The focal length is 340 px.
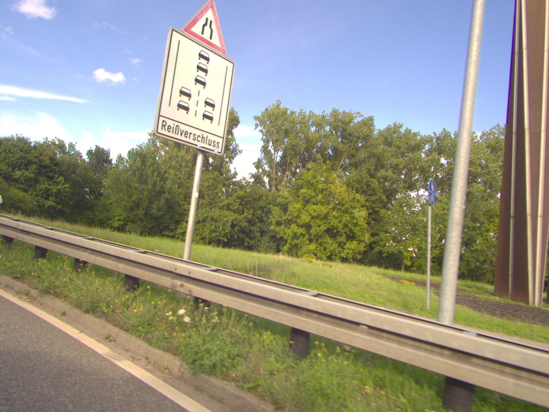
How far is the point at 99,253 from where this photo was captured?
4.65 metres

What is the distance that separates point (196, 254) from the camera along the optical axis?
1079 centimetres

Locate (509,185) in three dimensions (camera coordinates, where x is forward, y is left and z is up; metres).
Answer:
(13.30, -8.87, 0.74)

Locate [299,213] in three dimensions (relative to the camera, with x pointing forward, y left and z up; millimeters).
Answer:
(45700, -3309, -922)

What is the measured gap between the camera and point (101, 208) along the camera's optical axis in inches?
1980

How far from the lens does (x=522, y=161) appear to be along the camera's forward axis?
1285 centimetres

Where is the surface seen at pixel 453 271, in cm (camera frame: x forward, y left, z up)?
(380, -196, -69)

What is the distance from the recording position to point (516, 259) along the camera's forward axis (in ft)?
41.3

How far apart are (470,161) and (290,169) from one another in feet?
223

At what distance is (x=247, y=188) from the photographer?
48.2 m

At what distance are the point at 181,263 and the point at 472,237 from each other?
46.9 m

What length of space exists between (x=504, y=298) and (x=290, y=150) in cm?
5421

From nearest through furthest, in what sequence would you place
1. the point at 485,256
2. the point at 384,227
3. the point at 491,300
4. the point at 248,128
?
the point at 248,128, the point at 491,300, the point at 485,256, the point at 384,227

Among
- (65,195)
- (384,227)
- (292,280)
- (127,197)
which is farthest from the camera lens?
(384,227)

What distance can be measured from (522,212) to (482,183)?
60.5 meters

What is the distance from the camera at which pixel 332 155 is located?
3024 inches

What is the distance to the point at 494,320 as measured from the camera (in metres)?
7.39

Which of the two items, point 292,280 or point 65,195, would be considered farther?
point 65,195

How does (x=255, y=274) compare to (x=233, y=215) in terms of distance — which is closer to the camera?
(x=255, y=274)

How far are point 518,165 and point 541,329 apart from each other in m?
7.56

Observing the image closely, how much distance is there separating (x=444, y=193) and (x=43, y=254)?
70138 millimetres

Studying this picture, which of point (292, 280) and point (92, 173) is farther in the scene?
point (92, 173)

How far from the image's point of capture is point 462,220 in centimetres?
383
